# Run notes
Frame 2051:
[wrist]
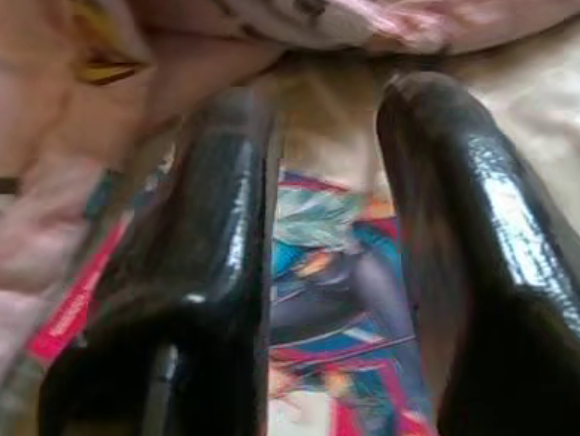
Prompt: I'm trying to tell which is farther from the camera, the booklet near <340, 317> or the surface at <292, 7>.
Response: surface at <292, 7>

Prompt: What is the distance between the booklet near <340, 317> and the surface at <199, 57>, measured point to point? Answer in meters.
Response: 0.198

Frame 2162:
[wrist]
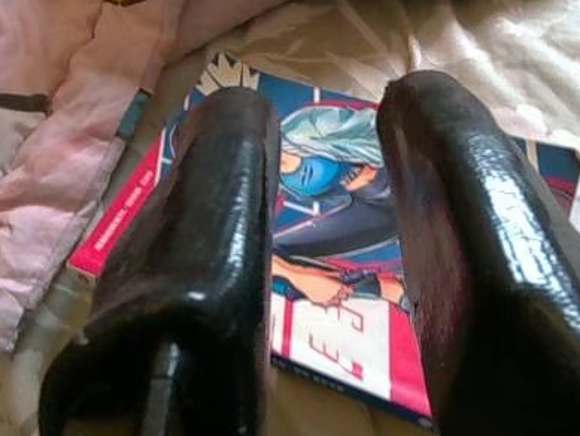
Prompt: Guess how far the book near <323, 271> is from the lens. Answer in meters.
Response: 0.274

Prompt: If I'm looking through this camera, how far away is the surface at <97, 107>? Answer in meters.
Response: 0.315

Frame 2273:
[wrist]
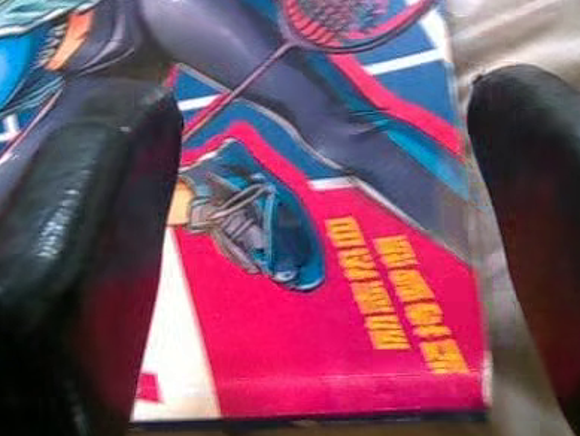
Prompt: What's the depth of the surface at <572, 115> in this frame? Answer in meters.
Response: 0.069

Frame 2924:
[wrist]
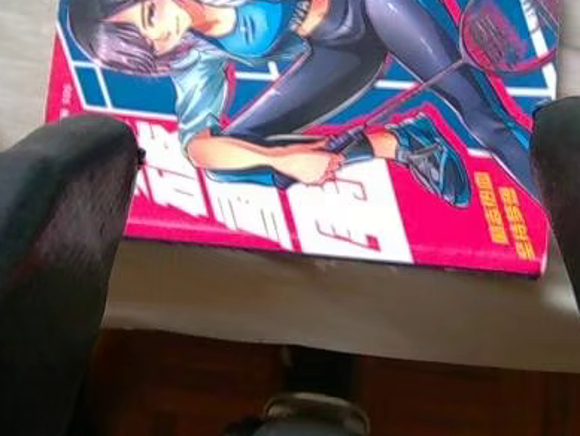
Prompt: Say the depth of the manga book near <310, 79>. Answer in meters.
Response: 0.244

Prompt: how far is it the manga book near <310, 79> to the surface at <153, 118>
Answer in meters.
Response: 0.069

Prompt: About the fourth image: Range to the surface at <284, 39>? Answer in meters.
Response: 0.246

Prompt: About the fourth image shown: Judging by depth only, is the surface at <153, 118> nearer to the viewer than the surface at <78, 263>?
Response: no

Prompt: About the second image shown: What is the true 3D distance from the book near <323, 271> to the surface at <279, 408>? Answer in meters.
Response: 0.061

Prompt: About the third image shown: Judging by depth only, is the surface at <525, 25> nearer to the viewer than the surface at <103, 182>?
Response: no

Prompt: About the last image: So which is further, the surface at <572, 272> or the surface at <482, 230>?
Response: surface at <482, 230>

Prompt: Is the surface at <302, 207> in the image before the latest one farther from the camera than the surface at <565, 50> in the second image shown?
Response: no

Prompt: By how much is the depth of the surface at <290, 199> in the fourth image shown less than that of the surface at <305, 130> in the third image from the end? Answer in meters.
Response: 0.073

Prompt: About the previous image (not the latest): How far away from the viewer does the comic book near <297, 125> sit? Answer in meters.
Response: 0.131

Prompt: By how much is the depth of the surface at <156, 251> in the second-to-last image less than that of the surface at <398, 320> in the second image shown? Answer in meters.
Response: 0.169

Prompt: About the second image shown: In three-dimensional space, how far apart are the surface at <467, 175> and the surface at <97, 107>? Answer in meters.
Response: 0.280

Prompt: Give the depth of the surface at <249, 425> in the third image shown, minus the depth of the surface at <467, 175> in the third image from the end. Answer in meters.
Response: 0.049

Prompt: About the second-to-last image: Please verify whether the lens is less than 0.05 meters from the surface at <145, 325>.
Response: no

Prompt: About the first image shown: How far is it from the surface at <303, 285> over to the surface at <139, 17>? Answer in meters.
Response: 0.199

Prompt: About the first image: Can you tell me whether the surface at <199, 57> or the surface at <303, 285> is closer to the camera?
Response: surface at <303, 285>

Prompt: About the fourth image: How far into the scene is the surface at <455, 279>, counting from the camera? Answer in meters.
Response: 0.255

